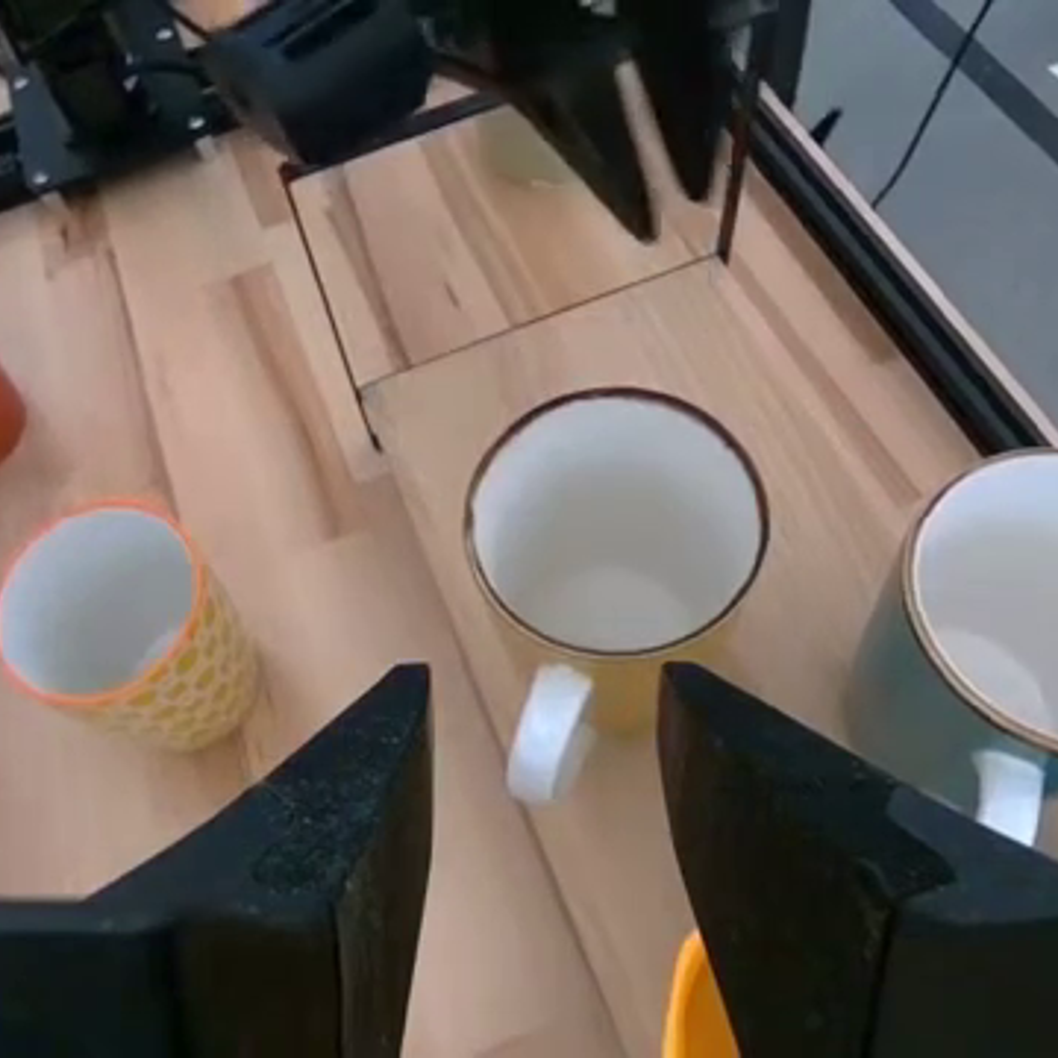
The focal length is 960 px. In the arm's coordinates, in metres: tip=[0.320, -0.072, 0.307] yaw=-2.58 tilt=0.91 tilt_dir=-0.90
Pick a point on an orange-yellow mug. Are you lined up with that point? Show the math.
Orange-yellow mug: pixel (692, 997)
Where the gripper would land if lowered vertically: (599, 976)
Gap right in the picture ≈ 0.025 m
Gap up in the picture ≈ -0.016 m
Picture right, in the arm's axes = (cos(yaw), sin(yaw)) = (cos(-2.58), sin(-2.58)) = (-0.846, -0.533)
Picture up, in the arm's axes = (-sin(yaw), cos(yaw)) = (0.533, -0.846)
Move = gap right × picture right + gap up × picture up = 0.025 × (-0.846, -0.533) + (-0.016) × (0.533, -0.846) = (-0.030, 0.000) m
Target = tip + move = (0.320, -0.072) + (-0.030, 0.000) = (0.290, -0.072) m
Length of the move = √((-0.030)² + 0.000²) = 0.030 m
Lined up (within 0.02 m)? 0.030 ≥ 0.02, so no
